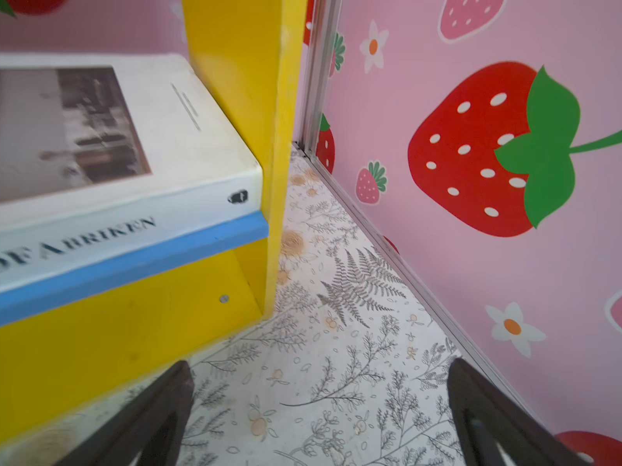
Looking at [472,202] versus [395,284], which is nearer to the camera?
[472,202]

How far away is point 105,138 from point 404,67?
34.6 cm

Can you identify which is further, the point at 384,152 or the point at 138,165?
the point at 384,152

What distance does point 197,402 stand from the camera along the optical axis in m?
0.239

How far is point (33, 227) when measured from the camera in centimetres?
12.5

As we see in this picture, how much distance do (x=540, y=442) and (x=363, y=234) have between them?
13.95 inches

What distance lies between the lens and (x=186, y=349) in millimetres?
256

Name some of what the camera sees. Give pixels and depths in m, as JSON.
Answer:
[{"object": "white book", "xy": [177, 133], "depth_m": 0.183}, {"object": "yellow side panel", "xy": [241, 80], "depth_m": 0.165}]

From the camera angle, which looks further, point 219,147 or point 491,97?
point 491,97

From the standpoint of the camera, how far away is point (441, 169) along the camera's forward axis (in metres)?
0.332

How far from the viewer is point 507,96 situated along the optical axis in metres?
0.249

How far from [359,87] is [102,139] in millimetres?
377

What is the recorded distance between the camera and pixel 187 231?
0.172 m

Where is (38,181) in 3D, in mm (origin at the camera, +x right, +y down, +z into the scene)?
(-140, -25, 139)

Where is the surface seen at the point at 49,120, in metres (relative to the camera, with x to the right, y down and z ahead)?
(-0.167, -0.068, 0.171)

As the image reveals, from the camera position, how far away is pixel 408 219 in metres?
0.404

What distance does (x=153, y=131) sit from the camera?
0.595ft

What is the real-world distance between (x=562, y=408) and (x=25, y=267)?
0.472 metres
